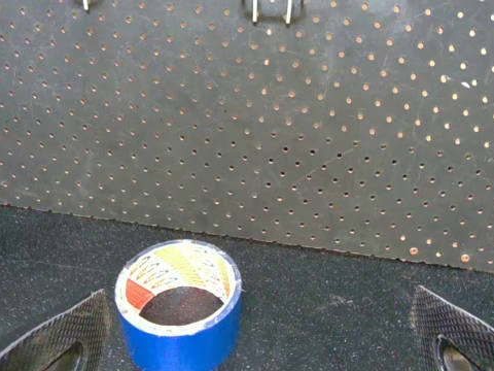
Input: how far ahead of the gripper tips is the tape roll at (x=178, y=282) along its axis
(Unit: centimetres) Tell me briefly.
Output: About 15.3 cm, forward only.
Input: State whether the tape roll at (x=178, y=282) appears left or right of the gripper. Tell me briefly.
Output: Pretty sure it's left.
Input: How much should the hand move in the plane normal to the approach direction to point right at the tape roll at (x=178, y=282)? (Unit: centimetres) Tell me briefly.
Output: Move 7.7 cm to the left and 14.6 cm down.
